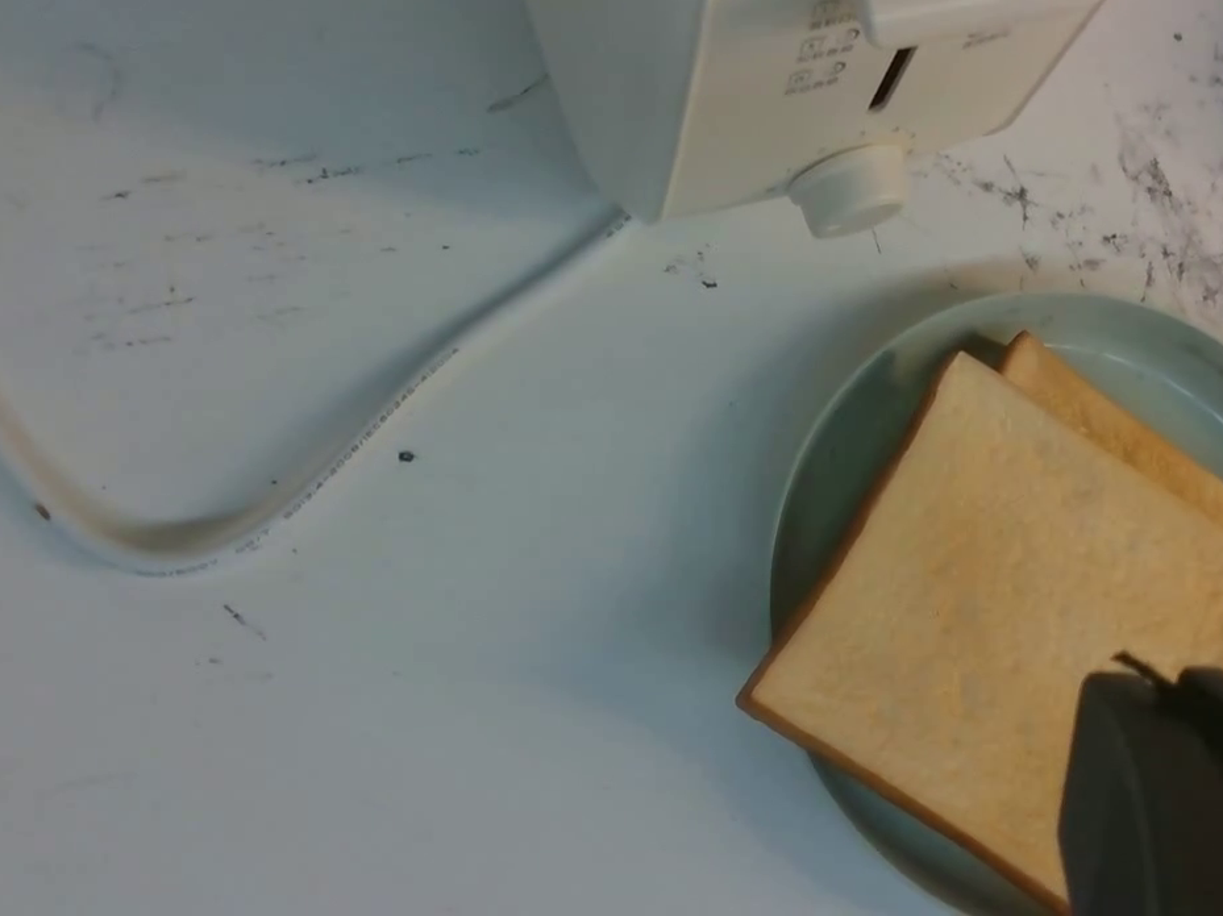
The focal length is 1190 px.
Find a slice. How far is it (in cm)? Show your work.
Location: (1030, 565)
Endpoints: (905, 808), (1125, 465)
Apparent size = sqrt((1125 - 905)**2 + (808 - 465)**2) = 407 px
Actual size ~ 11.4 cm
Distance from the camera = focal length * actual size / apparent size = 1190 * 11.4 / 407 = 33.3 cm
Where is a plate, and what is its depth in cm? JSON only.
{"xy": [1152, 361], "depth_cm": 37.6}
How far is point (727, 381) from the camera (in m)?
0.355
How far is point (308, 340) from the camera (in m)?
0.336
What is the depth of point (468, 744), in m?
0.326
